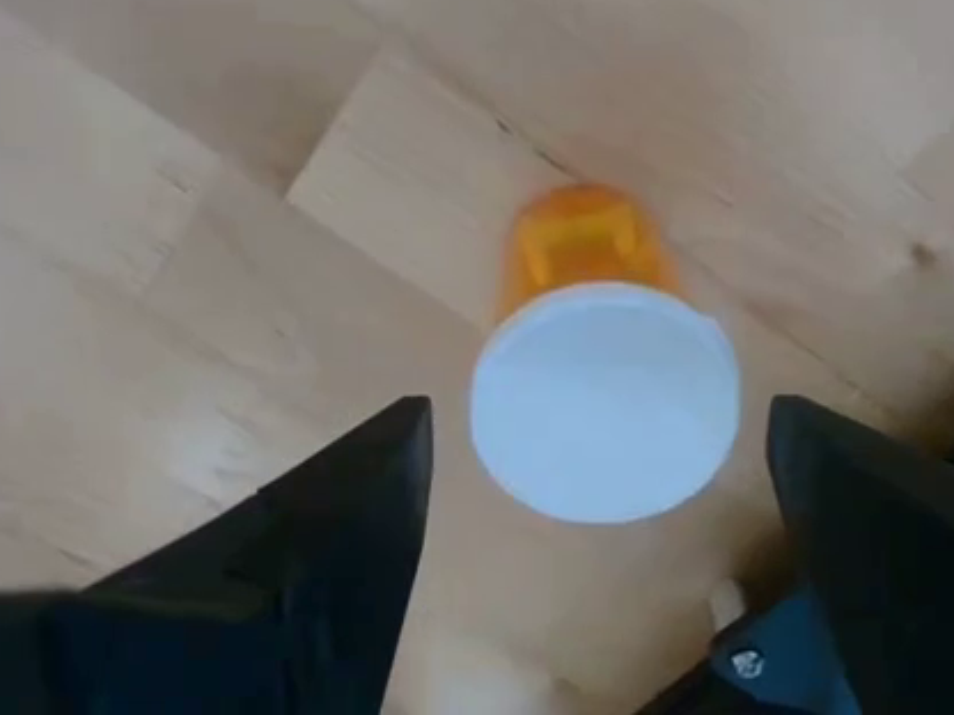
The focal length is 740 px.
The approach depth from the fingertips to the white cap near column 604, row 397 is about 1.1 centimetres.
